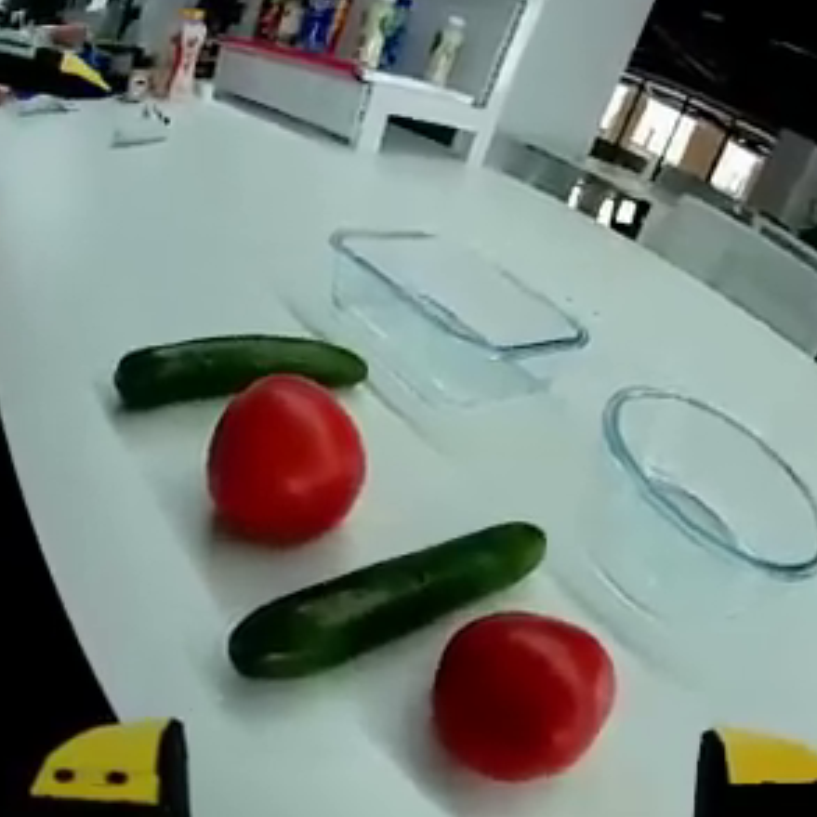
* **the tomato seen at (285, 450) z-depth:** 23.1 cm
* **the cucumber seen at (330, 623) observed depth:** 20.6 cm
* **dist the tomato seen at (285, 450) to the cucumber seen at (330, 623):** 7.2 cm
